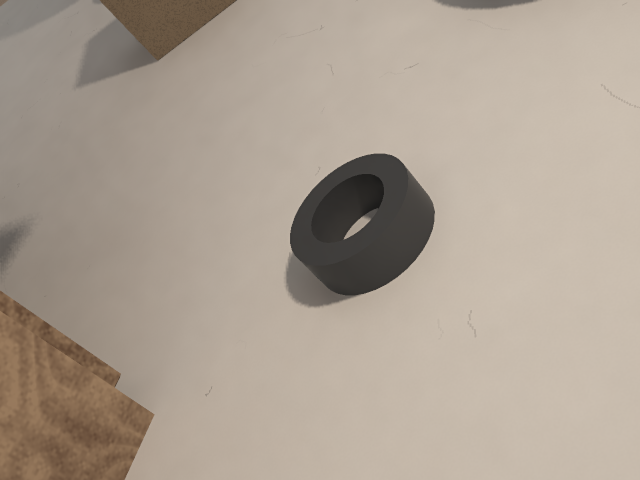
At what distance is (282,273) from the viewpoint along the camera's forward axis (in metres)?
0.321

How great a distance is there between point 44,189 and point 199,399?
302 millimetres

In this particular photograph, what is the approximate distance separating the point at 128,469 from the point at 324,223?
0.395 ft

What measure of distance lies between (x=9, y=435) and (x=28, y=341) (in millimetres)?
32

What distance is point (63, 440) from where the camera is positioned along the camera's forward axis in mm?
282

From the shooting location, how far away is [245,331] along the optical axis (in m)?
0.312

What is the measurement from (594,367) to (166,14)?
16.95 inches

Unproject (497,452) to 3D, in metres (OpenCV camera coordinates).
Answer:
(0.048, 0.057, 0.212)

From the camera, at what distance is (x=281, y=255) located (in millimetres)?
329

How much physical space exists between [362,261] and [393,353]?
0.034 m

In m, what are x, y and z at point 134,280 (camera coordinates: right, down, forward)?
(-0.092, 0.020, 0.391)

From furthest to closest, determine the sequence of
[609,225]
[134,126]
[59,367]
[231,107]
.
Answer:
[134,126], [231,107], [59,367], [609,225]

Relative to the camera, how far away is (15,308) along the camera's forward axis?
29.1 centimetres

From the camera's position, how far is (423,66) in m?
0.353

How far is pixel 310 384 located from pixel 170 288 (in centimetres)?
11.9

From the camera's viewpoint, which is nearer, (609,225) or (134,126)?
(609,225)

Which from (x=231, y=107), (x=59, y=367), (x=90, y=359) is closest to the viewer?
(x=59, y=367)

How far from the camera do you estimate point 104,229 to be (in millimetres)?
449

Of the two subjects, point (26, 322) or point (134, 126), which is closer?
point (26, 322)

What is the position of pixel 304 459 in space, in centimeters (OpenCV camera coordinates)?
(-0.5, 7.0, 25.2)

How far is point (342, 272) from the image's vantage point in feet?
0.905

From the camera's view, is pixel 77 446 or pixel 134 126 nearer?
pixel 77 446

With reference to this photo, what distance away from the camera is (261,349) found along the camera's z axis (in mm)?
299
